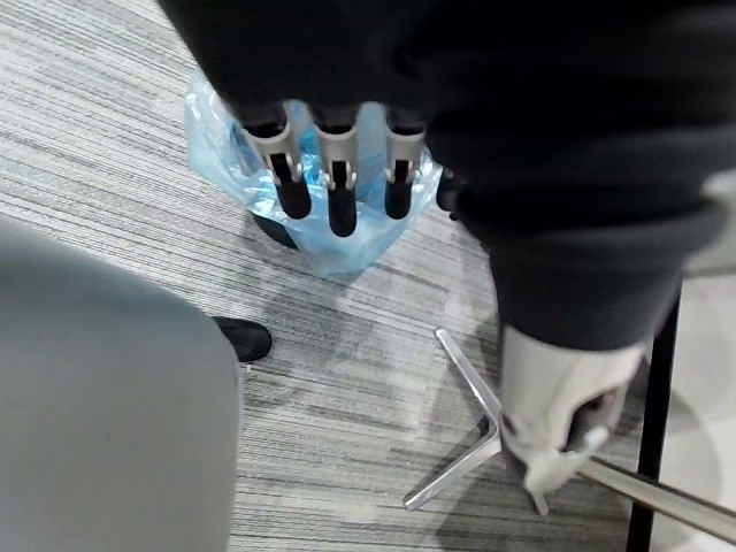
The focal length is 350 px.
- point x=184, y=411 range from camera: 0.125 m
- nearer to lens (point x=92, y=483 / point x=373, y=372): point x=92, y=483
- distance point x=374, y=293 to point x=84, y=274: 0.540 m
